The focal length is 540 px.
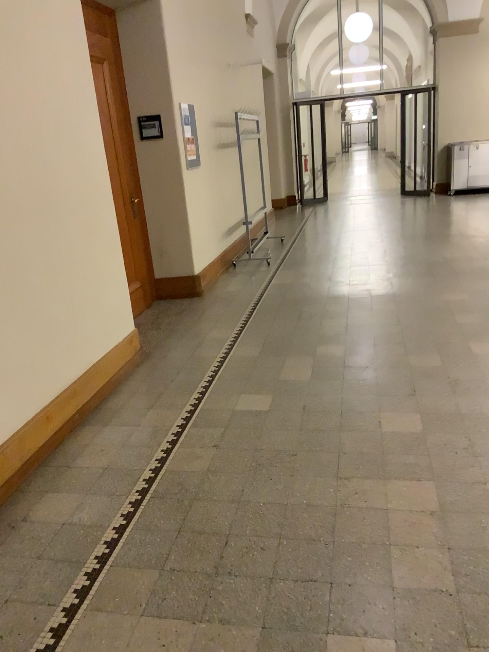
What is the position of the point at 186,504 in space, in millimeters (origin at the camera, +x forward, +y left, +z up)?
(2287, 242, -782)

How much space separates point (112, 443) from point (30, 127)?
65.5 inches

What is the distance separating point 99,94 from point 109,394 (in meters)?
2.03

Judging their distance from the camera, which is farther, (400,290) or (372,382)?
(400,290)

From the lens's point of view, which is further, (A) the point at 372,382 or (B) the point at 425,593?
(A) the point at 372,382

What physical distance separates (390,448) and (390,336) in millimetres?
1484

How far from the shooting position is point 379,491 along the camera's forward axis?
88.0 inches

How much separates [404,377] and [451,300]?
1.56 m

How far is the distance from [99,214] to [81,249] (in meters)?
0.36

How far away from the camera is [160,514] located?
223 centimetres

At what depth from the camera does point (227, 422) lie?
115 inches

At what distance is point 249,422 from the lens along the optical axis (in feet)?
9.53

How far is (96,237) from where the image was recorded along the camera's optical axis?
3.41 meters

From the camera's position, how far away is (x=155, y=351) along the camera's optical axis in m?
4.04

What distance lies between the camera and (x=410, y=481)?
2.28m

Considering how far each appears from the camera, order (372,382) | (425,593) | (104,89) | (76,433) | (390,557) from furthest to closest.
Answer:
(104,89) → (372,382) → (76,433) → (390,557) → (425,593)

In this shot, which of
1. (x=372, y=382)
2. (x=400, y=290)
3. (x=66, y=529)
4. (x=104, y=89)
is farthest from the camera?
(x=400, y=290)

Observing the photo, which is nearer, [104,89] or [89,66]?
[89,66]

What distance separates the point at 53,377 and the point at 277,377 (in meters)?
1.34

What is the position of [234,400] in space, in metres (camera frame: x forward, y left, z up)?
(3.18, 0.05, -0.48)

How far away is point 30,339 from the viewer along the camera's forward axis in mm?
2713

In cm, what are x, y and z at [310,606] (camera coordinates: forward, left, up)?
(173, -21, -91)

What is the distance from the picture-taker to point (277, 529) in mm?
2084
